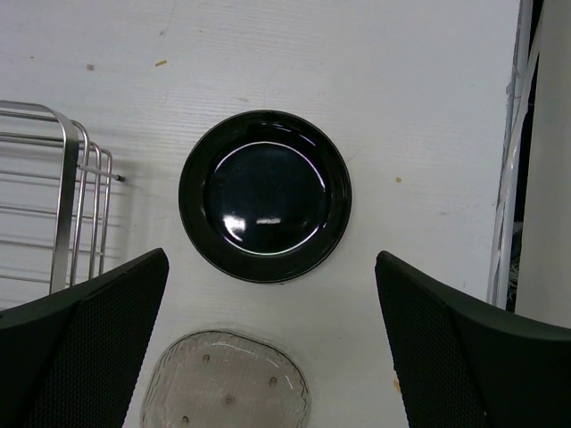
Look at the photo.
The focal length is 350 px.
I'm aiming for the black plate seen at (x=264, y=191): left or right from here? Reply in plain English.
To bring the tool in line with the black plate seen at (x=264, y=191), nudge it left.
In which lateral direction, left or right, does the dish rack seen at (x=48, y=144) sit relative to the gripper? Reply in plain English.
In the photo, the dish rack seen at (x=48, y=144) is found to the left of the gripper.
I need the approach-axis distance from the fingertips to the black plate seen at (x=264, y=191). (Unit: mm) Reply in plain English.
The approach-axis offset between the TCP and the black plate seen at (x=264, y=191) is 137 mm.
How far past the fingertips, in the pointing direction, is the dish rack seen at (x=48, y=144) in mm? Reply in plain English.
Ignoring sideways offset, the dish rack seen at (x=48, y=144) is ahead of the fingertips along the gripper's axis by 176 mm.
